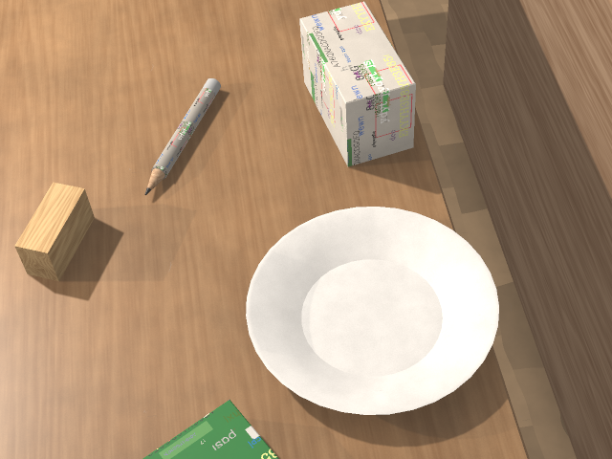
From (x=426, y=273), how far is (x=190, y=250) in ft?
0.63

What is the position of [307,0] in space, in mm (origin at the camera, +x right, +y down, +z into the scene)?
(1, -231, 1023)

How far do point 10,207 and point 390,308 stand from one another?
34.1cm

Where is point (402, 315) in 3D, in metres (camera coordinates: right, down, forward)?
(0.073, 0.065, 0.773)

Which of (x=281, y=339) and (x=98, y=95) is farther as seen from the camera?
(x=98, y=95)

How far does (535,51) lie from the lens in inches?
56.69

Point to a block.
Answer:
(54, 231)

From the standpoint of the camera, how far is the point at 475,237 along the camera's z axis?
72.19 inches

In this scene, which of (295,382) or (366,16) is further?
(366,16)

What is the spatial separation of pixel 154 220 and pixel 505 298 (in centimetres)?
101.9

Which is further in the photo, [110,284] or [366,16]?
[366,16]

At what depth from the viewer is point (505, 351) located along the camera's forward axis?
1.68 metres

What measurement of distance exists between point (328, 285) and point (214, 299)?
0.09 meters

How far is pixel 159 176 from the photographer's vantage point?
0.87 metres

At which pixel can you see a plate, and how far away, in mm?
(372,311), 777 mm

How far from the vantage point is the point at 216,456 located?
0.68m

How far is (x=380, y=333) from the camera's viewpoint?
2.506 feet

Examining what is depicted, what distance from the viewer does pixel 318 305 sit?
0.78 meters

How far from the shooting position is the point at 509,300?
1.74 m
